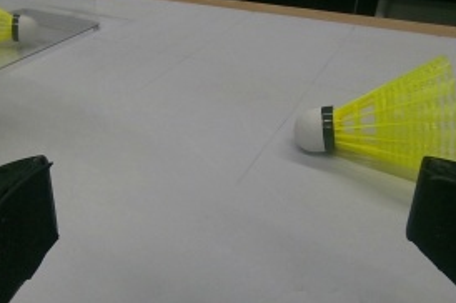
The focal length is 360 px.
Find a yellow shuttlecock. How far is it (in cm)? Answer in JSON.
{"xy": [396, 127], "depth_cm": 18.2}
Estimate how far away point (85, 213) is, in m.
0.188
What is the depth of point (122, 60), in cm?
33.9
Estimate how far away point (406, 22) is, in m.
0.390
